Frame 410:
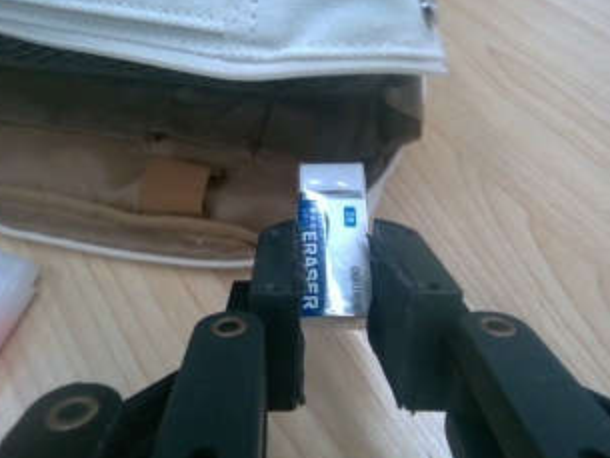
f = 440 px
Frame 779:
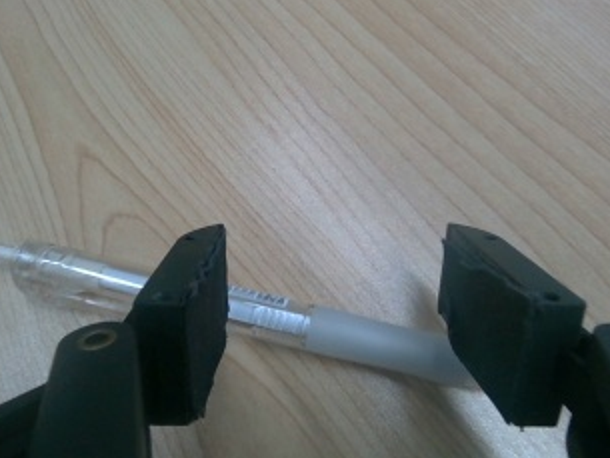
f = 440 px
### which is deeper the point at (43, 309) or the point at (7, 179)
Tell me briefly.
The farther one is the point at (7, 179).

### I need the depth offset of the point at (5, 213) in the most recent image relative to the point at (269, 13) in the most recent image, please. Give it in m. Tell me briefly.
Approximately -0.032 m.

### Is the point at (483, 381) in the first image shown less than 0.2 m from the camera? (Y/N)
Y

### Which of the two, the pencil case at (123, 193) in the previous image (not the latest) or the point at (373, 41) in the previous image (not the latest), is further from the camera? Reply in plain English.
The pencil case at (123, 193) in the previous image (not the latest).

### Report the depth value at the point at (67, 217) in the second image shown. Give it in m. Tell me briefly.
Roughly 0.136 m from the viewpoint.

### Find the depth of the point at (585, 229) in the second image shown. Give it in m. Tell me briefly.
Roughly 0.124 m.

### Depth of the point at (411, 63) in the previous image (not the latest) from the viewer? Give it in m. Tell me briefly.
Roughly 0.101 m from the viewpoint.

